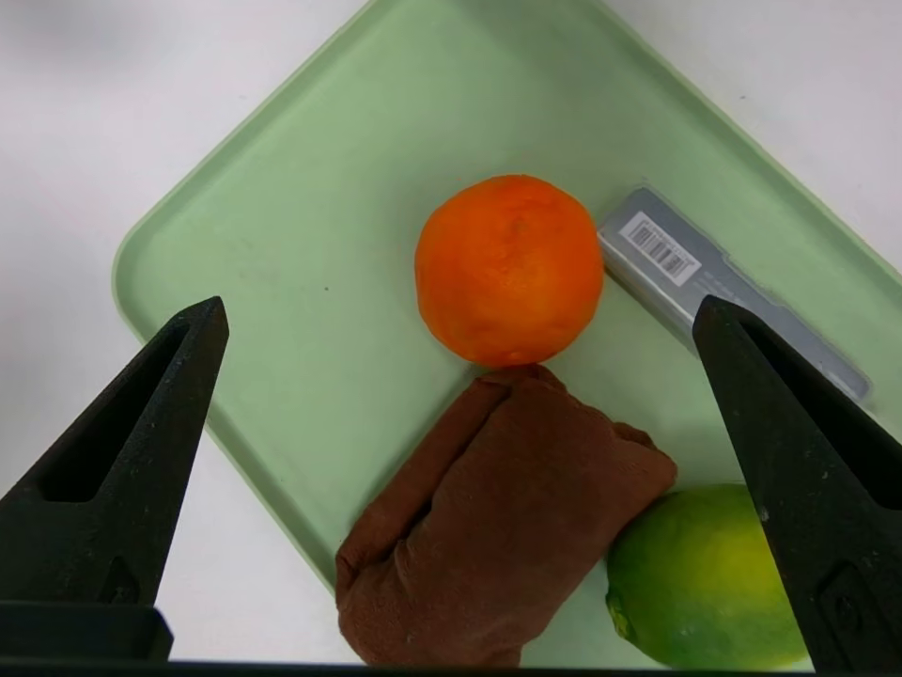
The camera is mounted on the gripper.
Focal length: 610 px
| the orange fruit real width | 6.9cm |
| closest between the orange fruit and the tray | the orange fruit |
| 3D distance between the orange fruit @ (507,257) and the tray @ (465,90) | 12.5cm |
